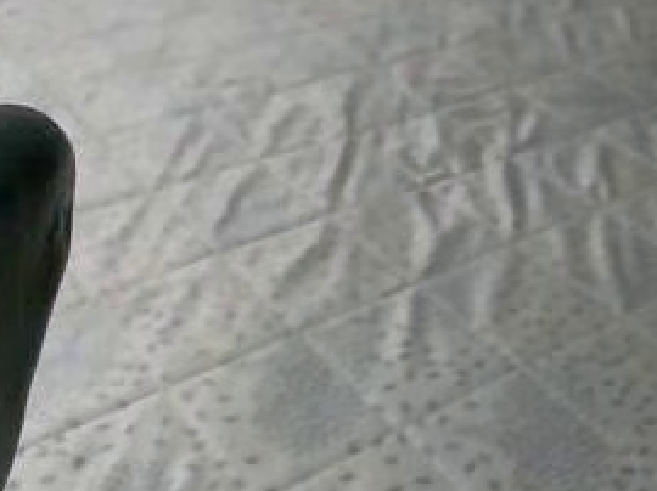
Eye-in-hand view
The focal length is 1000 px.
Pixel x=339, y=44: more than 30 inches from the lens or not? Yes
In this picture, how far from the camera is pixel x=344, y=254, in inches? 28.6
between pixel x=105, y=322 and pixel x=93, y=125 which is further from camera pixel x=93, y=125
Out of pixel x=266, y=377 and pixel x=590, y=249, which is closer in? pixel x=266, y=377
